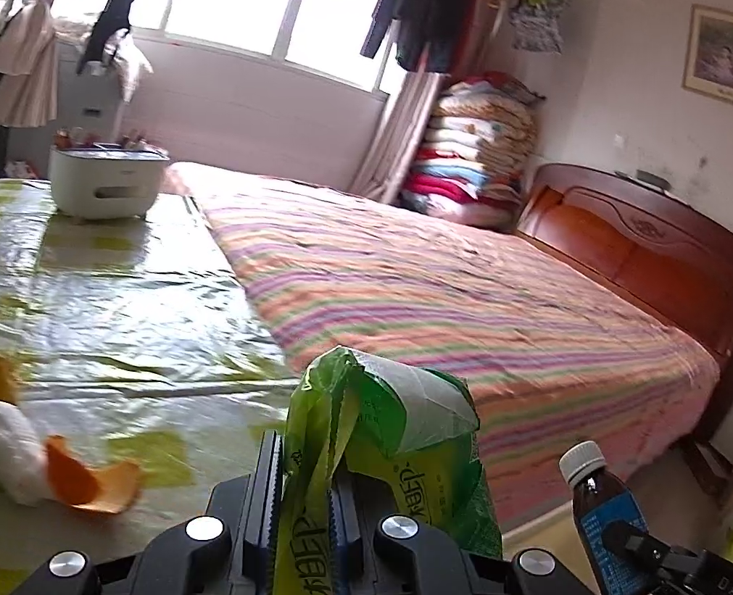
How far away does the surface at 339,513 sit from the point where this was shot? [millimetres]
72
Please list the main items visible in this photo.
Bed, folded bedding, tablecloth, white container, green plastic packaging, bottle, orange peel, hanging clothes, curtain, framed picture, grippers.
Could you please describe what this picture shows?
A black gripper holds green plastic packaging in a bedroom with a striped bed, a table under a shiny plastic cover, and a stack of folded bedding, while a second gripper at the right holds a dark bottle with a white cap.
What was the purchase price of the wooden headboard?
The photo cannot show what the headboard cost.
